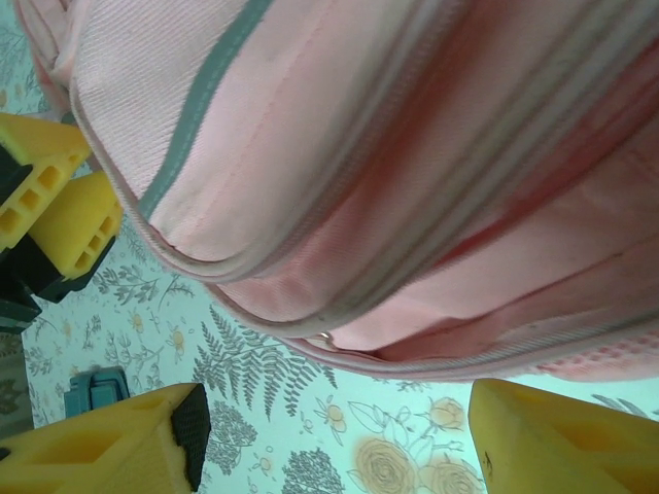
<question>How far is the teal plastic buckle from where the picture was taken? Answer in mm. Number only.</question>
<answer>392</answer>
